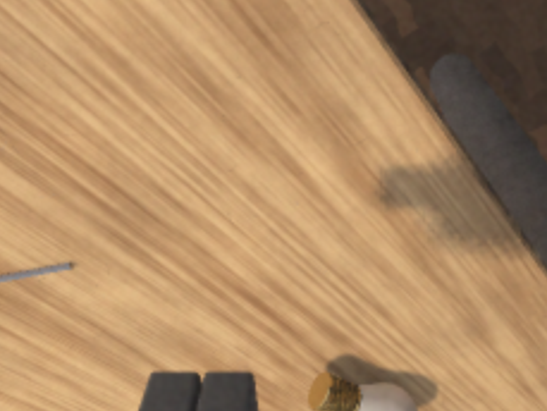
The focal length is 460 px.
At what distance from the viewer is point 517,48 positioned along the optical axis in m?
0.88

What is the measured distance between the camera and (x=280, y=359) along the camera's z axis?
30.6cm

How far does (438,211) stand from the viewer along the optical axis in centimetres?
22.8

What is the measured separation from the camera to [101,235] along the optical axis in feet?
0.85

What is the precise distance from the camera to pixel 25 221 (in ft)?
0.85

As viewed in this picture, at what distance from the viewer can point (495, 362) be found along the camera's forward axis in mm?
287

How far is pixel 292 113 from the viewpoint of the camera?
0.687ft
